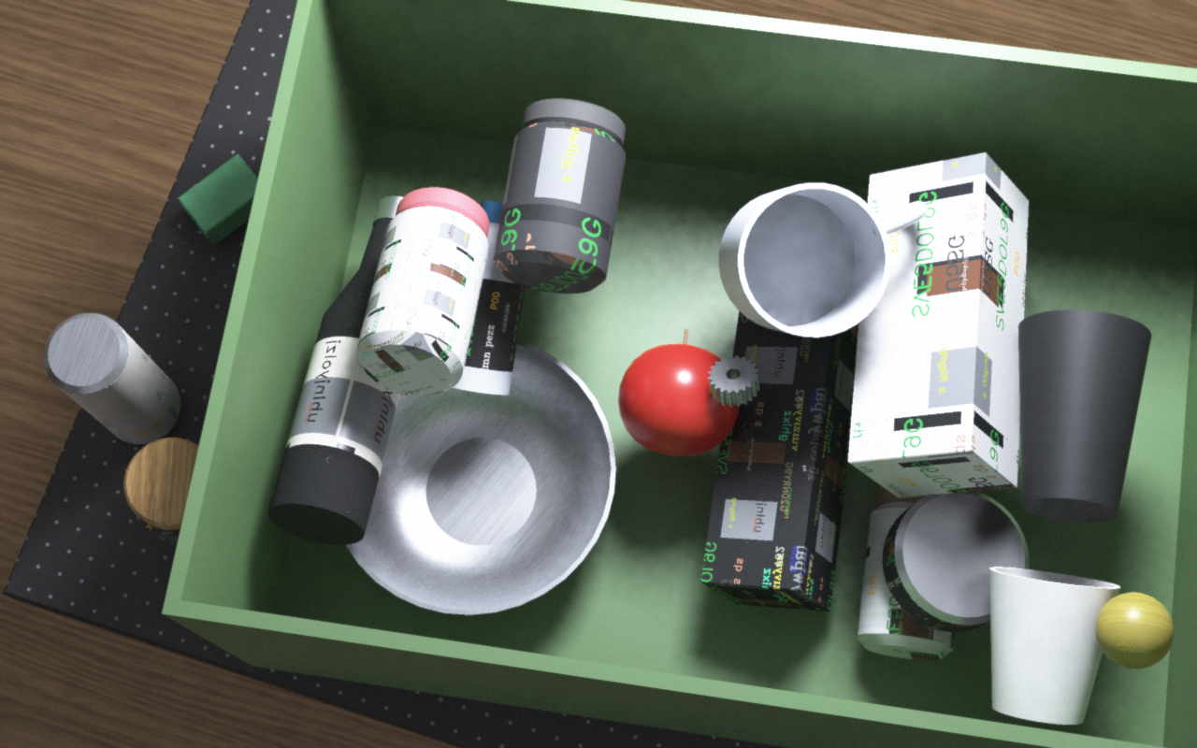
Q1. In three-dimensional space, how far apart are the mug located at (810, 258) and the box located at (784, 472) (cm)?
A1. The distance is about 13.6cm.

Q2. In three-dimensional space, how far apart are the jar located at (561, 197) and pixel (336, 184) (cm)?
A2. The distance is about 19.5cm.

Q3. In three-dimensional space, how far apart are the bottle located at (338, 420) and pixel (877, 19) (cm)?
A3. The distance is about 110.3cm.

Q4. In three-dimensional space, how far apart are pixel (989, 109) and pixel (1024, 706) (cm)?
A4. The distance is about 36.5cm.

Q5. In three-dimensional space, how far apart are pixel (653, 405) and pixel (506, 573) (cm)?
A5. The distance is about 16.6cm.

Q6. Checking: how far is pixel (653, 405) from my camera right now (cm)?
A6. 112.0cm from the camera.

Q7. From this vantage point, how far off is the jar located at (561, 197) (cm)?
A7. 109.7cm, roughly.

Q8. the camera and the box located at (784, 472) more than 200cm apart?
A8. Nope.

